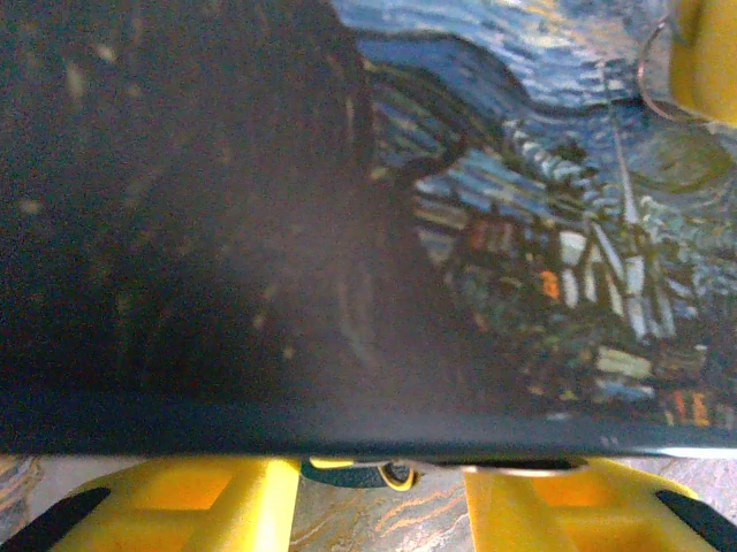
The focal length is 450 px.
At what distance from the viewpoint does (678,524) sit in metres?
0.055

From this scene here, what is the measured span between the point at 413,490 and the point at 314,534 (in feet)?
0.087

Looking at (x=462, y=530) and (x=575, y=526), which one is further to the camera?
(x=462, y=530)

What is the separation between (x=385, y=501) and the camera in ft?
0.347

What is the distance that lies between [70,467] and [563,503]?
0.084 m

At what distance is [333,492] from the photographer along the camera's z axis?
0.101m

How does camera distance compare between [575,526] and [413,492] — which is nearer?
[575,526]

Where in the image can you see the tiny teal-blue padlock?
(351,472)

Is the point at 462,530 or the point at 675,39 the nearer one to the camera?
the point at 675,39

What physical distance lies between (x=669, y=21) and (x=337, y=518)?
106 mm

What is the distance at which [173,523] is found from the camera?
0.189 feet

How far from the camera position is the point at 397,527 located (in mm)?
106

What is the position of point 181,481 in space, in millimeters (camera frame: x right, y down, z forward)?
(-30, 32, 71)

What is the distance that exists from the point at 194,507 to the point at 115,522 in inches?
0.62

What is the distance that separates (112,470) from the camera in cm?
8.2

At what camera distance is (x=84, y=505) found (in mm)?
60

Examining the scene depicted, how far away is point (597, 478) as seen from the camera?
2.67 inches

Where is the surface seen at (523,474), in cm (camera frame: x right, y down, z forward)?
(2.2, 2.9, 6.6)
